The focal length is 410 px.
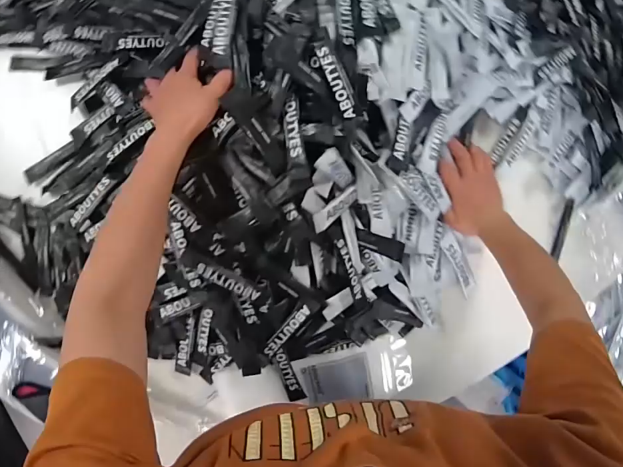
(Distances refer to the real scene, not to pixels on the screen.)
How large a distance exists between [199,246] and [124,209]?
0.466 feet

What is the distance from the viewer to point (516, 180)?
1.978 ft

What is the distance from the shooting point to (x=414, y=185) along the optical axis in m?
0.516

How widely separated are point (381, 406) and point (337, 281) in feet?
0.719

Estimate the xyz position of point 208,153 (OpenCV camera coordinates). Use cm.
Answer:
(-12.1, -9.4, 46.9)

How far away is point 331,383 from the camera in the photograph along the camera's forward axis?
0.572 m

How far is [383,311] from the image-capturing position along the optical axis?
1.835 ft

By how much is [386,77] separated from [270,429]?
396 mm

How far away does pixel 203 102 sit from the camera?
0.420 meters

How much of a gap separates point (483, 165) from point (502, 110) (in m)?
0.095

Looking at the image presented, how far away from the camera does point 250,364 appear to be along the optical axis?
1.694 ft

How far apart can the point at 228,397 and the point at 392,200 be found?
35.8cm

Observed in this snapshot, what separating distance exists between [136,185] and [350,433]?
0.287 meters

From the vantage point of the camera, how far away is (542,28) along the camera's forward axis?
0.520 metres

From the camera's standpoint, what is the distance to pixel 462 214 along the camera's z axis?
1.813 feet

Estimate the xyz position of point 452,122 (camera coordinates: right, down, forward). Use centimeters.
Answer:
(20.2, -15.0, 53.8)

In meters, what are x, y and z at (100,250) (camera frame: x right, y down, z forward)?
(-0.182, 0.019, 0.324)

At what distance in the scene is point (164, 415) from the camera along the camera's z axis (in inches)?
20.87
